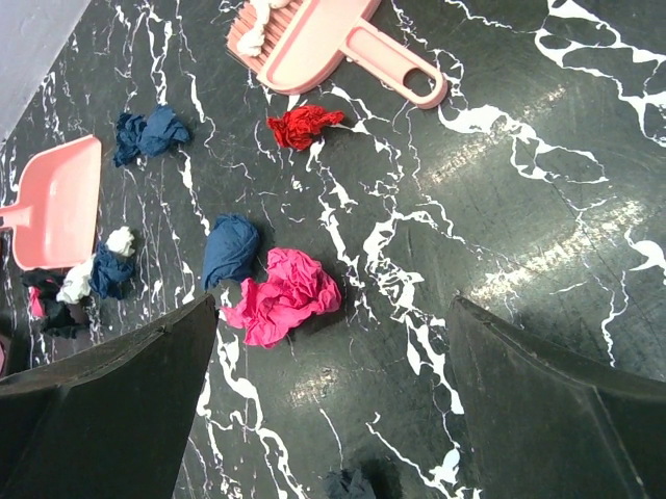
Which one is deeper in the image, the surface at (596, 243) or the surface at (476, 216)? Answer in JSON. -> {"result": "surface at (476, 216)"}
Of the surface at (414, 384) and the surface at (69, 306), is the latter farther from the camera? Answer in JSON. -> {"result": true}
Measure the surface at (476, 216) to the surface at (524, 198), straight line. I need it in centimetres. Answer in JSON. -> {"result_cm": 2.4}
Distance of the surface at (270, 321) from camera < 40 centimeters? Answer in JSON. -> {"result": true}
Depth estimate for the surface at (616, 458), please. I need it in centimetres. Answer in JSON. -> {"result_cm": 6.0}
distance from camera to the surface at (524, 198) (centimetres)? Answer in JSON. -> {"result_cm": 19.1}
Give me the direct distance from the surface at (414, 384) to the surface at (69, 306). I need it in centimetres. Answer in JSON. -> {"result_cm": 36.3}
